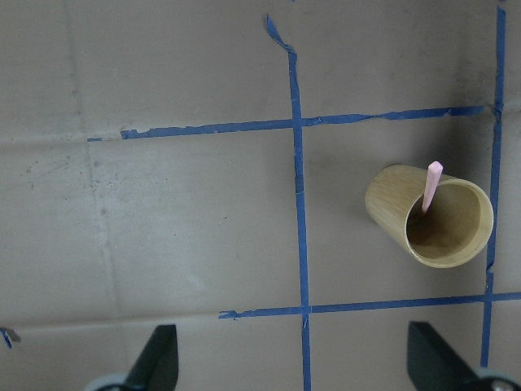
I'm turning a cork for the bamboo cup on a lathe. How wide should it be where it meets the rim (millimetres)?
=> 75 millimeters
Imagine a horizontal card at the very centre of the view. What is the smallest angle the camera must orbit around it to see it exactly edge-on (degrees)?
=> 78°
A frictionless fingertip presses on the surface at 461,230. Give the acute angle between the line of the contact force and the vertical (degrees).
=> 88°
